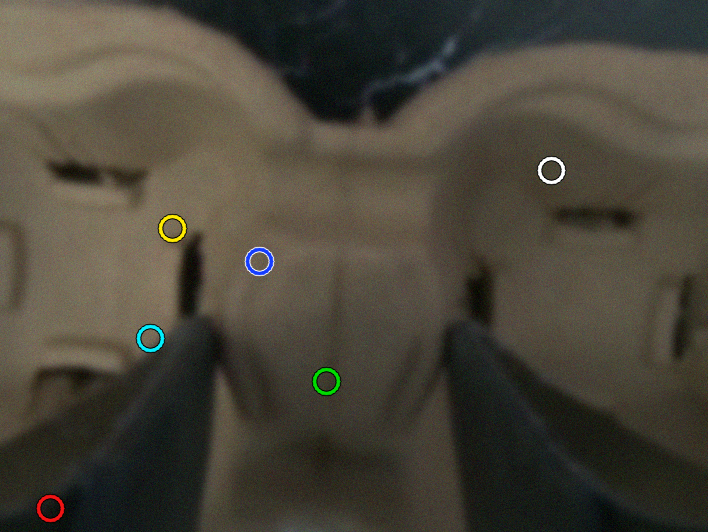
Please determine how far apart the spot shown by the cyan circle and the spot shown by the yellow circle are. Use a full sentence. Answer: distance from the spot shown by the cyan circle to the spot shown by the yellow circle is roughly 2.5 centimeters
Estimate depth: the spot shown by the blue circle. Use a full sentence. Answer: Relative to the camera, the spot shown by the blue circle sits at a depth of 13.7 centimeters.
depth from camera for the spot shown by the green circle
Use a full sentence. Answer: The distance between the camera and the spot shown by the green circle comes out to 13.9 centimeters.
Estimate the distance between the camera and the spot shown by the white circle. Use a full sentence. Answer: Seen from the camera, the spot shown by the white circle lies at a depth of 15.3 centimeters.
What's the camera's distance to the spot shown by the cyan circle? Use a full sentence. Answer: From the lens, the spot shown by the cyan circle is about 17.6 centimeters away.
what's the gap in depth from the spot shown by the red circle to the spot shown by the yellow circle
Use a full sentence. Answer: Relative to the spot shown by the red circle, the spot shown by the yellow circle is further back by 10.5 centimeters.
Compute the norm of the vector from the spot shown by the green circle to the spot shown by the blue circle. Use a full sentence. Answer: The estimated distance from the spot shown by the blue circle to the spot shown by the green circle is 2.3 centimeters.
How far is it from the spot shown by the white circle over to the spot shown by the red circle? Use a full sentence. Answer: From the spot shown by the white circle to the spot shown by the red circle it is 11.3 centimeters.
